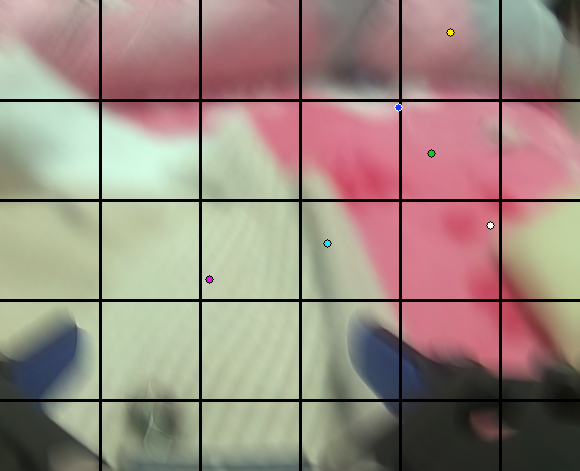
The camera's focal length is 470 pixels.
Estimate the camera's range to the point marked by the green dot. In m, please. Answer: Somewhere near 0.553 meters.
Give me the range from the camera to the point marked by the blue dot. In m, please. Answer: Its depth is about 0.671 meters.
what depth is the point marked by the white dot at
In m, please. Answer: Looks like 0.432 meters.
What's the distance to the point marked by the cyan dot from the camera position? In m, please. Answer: The depth is 0.339 meters.
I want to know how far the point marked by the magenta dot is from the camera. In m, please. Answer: Looks like 0.319 meters.
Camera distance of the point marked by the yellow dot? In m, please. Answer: Maybe 0.698 meters.
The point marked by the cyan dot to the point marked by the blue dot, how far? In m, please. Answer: Approximately 0.408 meters.
